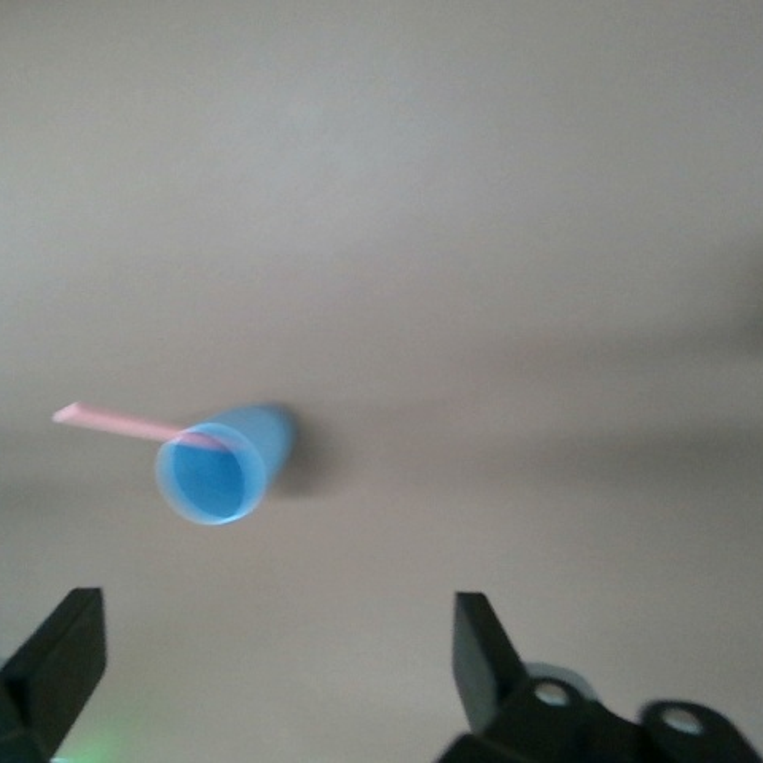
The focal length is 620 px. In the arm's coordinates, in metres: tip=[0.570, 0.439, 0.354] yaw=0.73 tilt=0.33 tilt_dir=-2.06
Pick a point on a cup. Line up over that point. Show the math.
Cup: pixel (213, 466)
Going straight down, the gripper lands at: (443, 362)
Offset right in the image ≈ -0.184 m
Offset up in the image ≈ -0.089 m
Image right, in the arm's axes = (cos(yaw), sin(yaw)) = (cos(0.73), sin(0.73)) = (0.745, 0.667)
Image up, in the arm's axes = (-sin(yaw), cos(yaw)) = (-0.667, 0.745)
Move = offset right * image right + offset up * image up = -0.184 * (0.745, 0.667) + (-0.089) * (-0.667, 0.745) = (-0.078, -0.189) m
Goal = tip + move = (0.570, 0.439) + (-0.078, -0.189) = (0.492, 0.250) m
Length of the move = sqrt((-0.078)^2 + (-0.189)^2) = 0.204 m
Lined up to begin with (within 0.02 m)? 0.204 >= 0.02, so no
